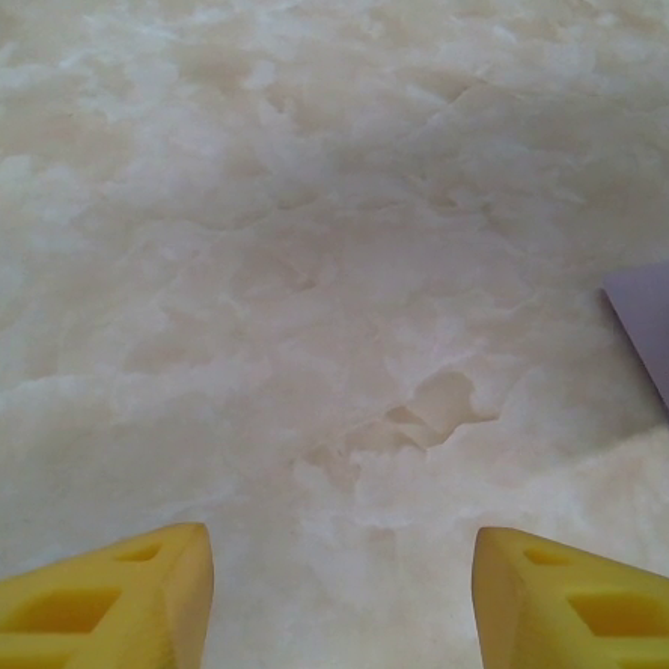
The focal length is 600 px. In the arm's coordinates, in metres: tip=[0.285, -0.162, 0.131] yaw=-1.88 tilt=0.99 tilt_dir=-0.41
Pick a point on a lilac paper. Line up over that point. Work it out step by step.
Lilac paper: pixel (665, 303)
Spot straight below the gripper: (286, 623)
Offset right in the image ≈ 0.171 m
Offset up in the image ≈ 0.140 m
Image right, in the arm's axes = (cos(yaw), sin(yaw)) = (cos(-1.88), sin(-1.88)) = (-0.304, -0.953)
Image up, in the arm's axes = (-sin(yaw), cos(yaw)) = (0.953, -0.304)
Move = offset right × image right + offset up × image up = 0.171 × (-0.304, -0.953) + 0.140 × (0.953, -0.304) = (0.081, -0.206) m
Goal = tip + move = (0.285, -0.162) + (0.081, -0.206) = (0.366, -0.368) m
Distance to move = √(0.081² + (-0.206)²) = 0.221 m
Lined up before moving (within 0.02 m)? 0.221 ≥ 0.02, so no
